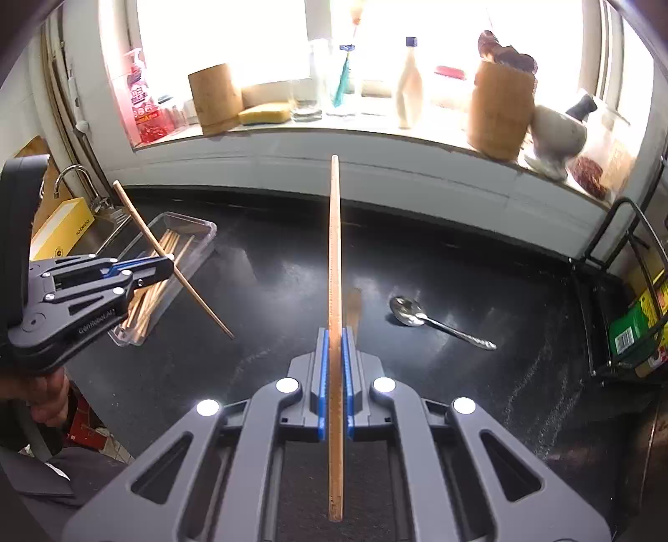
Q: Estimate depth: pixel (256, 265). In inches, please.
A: About 16.3 in.
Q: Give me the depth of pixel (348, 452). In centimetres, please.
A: 23.3 cm from the camera.
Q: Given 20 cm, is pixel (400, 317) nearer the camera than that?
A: No.
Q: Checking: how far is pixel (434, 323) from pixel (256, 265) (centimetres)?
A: Best guess: 29.2 cm.
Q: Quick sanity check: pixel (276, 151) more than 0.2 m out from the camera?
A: Yes.
